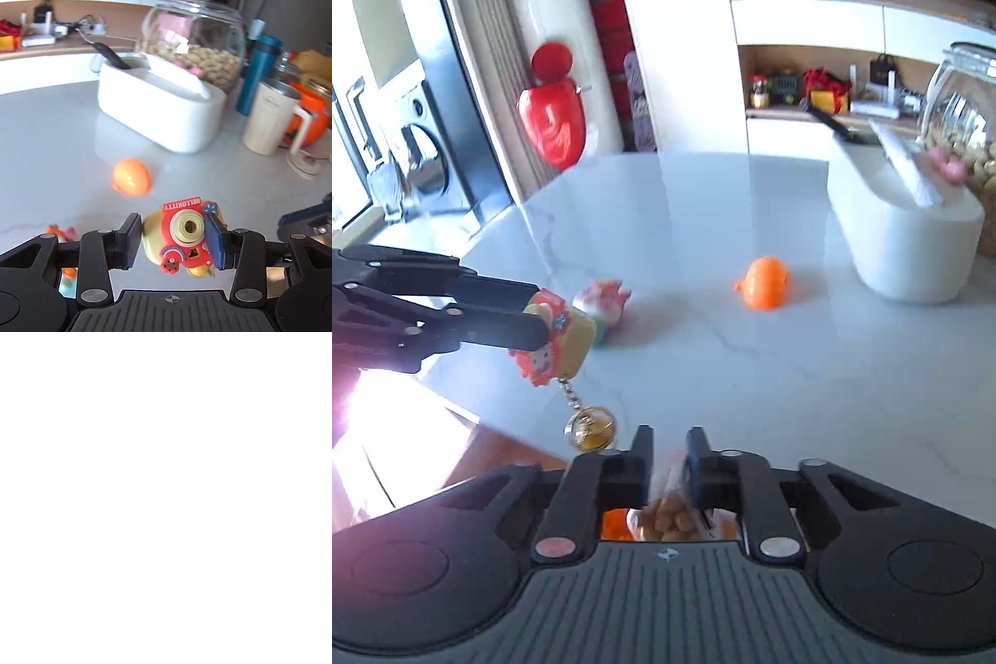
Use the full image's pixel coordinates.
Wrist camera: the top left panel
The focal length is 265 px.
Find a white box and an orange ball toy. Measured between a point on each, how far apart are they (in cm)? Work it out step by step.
White box: at (160, 110), depth ≈ 41.4 cm
Orange ball toy: at (132, 183), depth ≈ 33.5 cm
Gap across the image ≈ 11.1 cm
Depth gap = 41.4 - 33.5 = 7.9 cm
Straight-line distance = sqrt(gap across the image^2 + depth gap^2) = sqrt(11.1^2 + 7.9^2) = 13.6 cm
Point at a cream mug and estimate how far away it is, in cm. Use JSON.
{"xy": [269, 118], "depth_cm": 45.8}
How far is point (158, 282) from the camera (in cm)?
24.3
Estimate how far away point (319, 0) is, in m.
2.603
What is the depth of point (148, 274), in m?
0.249
